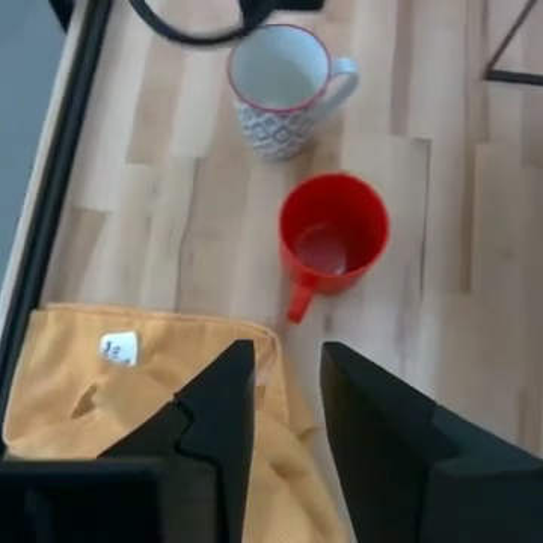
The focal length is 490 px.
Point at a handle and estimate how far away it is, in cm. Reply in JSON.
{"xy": [343, 65], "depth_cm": 41.4}
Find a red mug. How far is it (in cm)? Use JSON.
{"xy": [334, 220], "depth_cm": 45.4}
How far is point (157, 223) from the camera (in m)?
0.489
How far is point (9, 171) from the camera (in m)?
1.659
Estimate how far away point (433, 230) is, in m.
0.469
